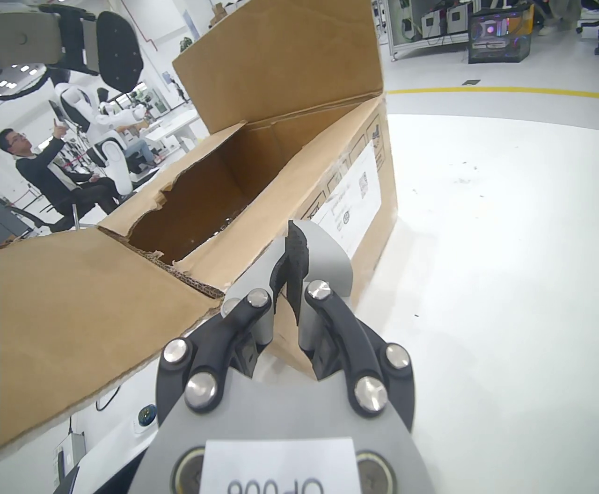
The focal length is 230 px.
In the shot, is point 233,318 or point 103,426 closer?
point 233,318

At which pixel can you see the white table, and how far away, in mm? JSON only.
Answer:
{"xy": [491, 261], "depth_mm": 221}

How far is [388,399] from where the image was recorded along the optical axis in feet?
0.192

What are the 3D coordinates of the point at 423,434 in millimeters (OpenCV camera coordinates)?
(102, 143, 159)

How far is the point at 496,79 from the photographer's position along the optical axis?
171.0 cm

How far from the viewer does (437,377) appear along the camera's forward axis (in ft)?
0.588

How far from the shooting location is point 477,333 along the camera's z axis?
187mm

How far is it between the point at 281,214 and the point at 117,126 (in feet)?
8.250

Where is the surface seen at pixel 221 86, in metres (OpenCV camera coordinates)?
(-0.093, -0.215, 0.295)

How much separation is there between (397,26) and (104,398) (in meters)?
4.892

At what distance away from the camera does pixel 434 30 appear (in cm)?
250.0

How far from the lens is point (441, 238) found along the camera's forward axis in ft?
0.852

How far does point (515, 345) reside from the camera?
6.67 inches

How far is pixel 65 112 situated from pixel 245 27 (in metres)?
2.401

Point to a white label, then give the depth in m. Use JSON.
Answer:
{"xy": [349, 205], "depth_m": 0.192}

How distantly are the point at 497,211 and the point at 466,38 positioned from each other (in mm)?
3574

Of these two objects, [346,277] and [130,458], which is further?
[130,458]

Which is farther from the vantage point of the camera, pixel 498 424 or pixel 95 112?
pixel 95 112

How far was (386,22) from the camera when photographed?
9.487ft

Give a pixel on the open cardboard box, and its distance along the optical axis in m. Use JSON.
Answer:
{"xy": [261, 155], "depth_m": 0.336}
